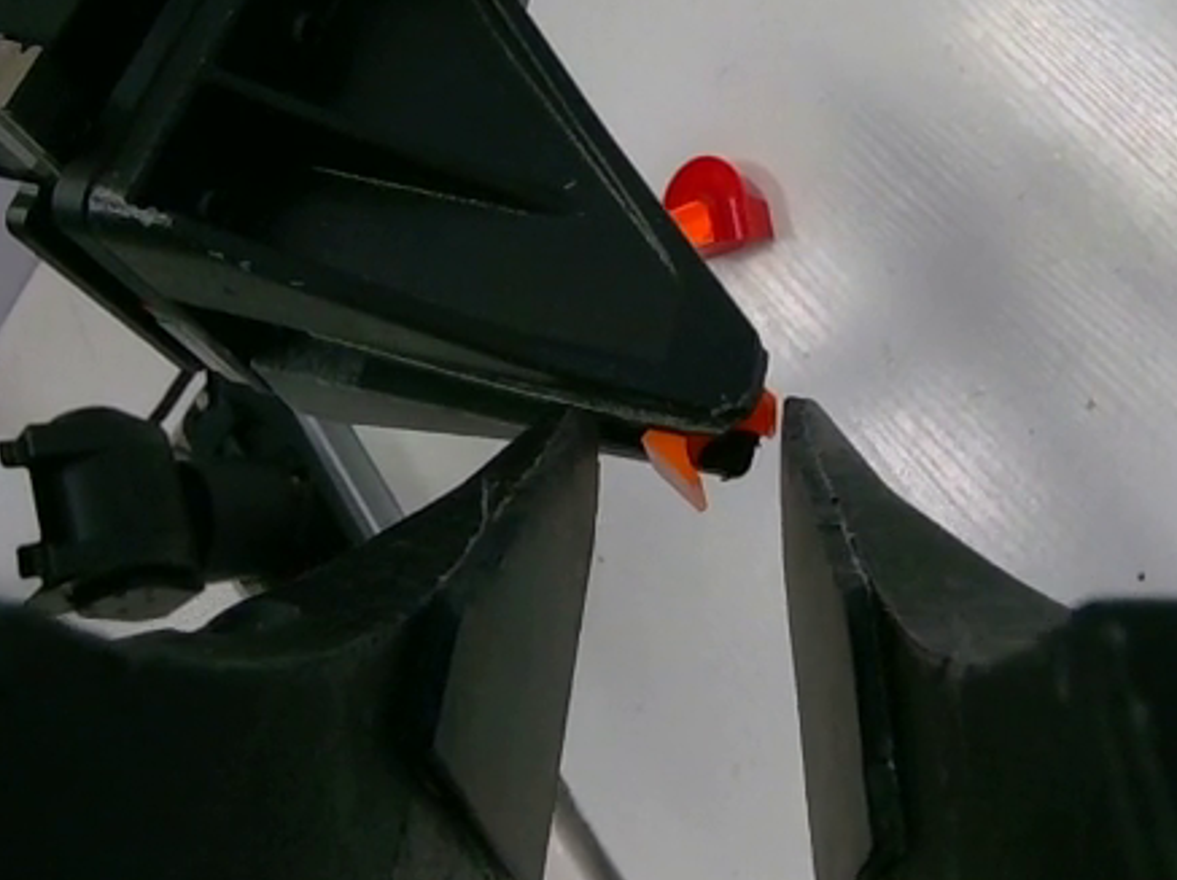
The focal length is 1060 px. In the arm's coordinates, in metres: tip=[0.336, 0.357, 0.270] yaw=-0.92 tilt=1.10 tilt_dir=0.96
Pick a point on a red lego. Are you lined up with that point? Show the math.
Red lego: at (723, 208)
Where the gripper would land, going straight down: (686, 421)
Offset right in the picture ≈ -0.135 m (measured in the arm's xy plane; from this camera angle, the point appears right of the landing spot)
Offset up in the picture ≈ 0.092 m
Picture right, in the arm's axes = (cos(yaw), sin(yaw)) = (cos(-0.92), sin(-0.92)) = (0.606, -0.796)
Picture up, in the arm's axes = (-sin(yaw), cos(yaw)) = (0.796, 0.606)
Move = offset right · picture right + offset up · picture up = -0.135 · (0.606, -0.796) + 0.092 · (0.796, 0.606) = (-0.009, 0.163) m
New position = tip + move = (0.336, 0.357) + (-0.009, 0.163) = (0.327, 0.520) m
Length of the move = √((-0.009)² + 0.163²) = 0.163 m
Lined up (within 0.02 m)? 0.163 ≥ 0.02, so no
